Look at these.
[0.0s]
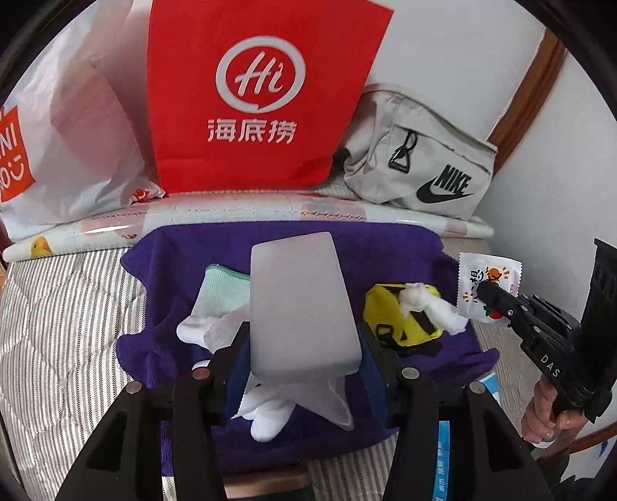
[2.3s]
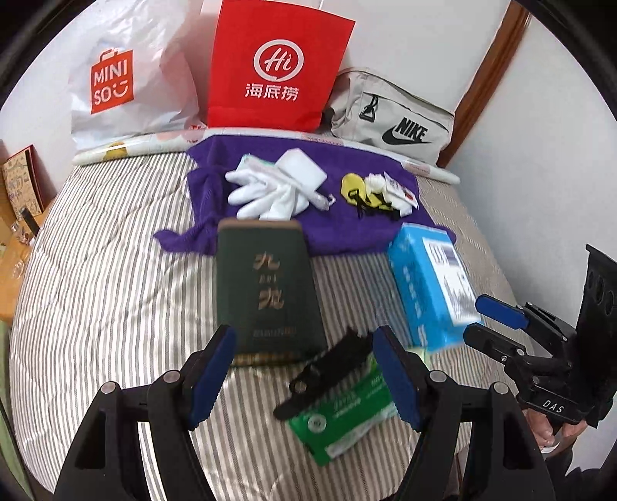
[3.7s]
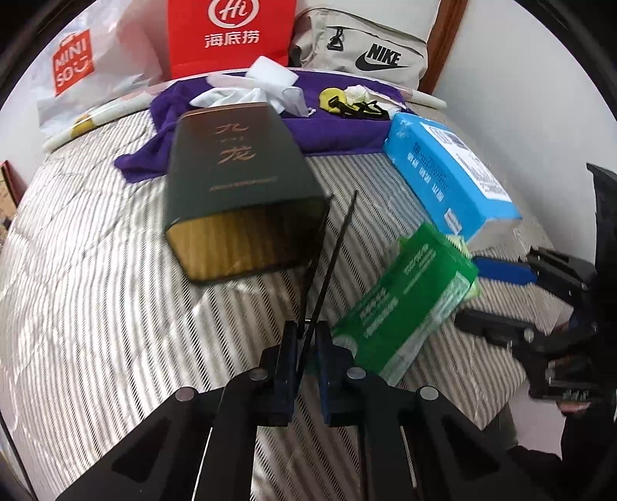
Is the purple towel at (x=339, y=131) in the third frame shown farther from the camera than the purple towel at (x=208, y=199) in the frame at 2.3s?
no
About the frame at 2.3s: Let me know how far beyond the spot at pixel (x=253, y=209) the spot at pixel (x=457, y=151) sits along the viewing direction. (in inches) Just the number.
13.9
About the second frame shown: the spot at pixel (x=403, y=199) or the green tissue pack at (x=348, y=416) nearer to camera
green tissue pack at (x=348, y=416)
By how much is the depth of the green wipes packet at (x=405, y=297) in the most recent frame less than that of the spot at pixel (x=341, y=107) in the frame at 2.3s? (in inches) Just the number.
10.7
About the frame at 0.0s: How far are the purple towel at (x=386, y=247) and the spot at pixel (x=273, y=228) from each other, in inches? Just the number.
5.5
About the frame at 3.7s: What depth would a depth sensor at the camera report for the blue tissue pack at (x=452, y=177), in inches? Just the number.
6.4
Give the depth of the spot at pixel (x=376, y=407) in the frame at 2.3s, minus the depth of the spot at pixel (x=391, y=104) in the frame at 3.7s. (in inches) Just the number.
-2.9
